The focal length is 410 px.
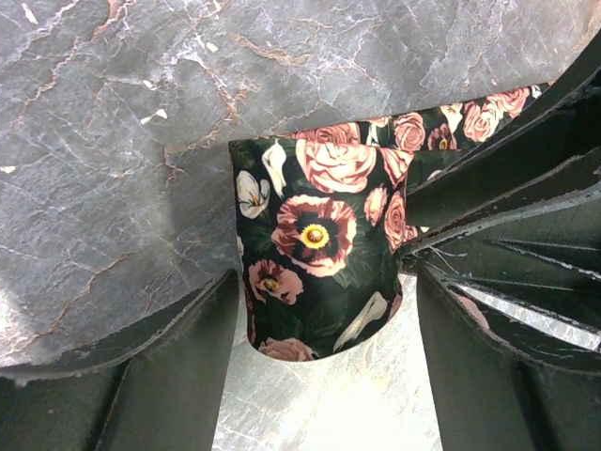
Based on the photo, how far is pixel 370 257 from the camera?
0.118m

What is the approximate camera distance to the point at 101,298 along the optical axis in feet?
0.447

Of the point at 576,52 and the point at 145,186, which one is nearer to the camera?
the point at 145,186

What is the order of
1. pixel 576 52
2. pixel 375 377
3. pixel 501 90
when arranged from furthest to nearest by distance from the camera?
1. pixel 576 52
2. pixel 501 90
3. pixel 375 377

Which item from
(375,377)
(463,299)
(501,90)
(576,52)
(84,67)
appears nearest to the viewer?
(463,299)

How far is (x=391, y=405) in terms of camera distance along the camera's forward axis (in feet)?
0.647

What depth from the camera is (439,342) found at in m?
0.113

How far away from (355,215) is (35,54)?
106mm

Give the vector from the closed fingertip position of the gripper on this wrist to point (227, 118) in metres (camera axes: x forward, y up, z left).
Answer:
(0.005, 0.059, 0.036)

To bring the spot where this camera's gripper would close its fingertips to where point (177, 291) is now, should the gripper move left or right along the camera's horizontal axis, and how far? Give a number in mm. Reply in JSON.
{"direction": "left", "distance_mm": 53}

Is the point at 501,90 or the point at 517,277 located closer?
the point at 517,277

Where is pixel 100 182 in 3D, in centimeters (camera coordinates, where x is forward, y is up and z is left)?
(13.5, 1.4, 6.4)

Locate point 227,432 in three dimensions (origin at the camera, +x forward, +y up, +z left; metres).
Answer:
(0.158, -0.080, 0.028)

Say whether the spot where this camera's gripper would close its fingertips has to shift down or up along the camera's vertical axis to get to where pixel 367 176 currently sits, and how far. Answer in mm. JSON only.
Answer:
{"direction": "up", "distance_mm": 33}

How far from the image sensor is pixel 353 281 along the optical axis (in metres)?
0.116

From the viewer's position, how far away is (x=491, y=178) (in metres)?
0.154

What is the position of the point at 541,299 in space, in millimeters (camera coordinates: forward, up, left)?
(140, -27, -88)

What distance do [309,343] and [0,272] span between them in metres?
0.092

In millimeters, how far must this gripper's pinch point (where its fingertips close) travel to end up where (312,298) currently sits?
35

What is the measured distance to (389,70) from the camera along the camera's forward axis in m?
0.190

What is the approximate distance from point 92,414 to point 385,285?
0.284 feet

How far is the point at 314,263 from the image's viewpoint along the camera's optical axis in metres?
0.112

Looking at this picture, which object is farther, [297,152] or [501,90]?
[501,90]

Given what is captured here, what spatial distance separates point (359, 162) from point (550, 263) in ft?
0.258

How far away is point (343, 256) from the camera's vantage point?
114 mm

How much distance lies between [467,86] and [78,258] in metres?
0.201

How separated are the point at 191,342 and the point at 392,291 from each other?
0.065 meters
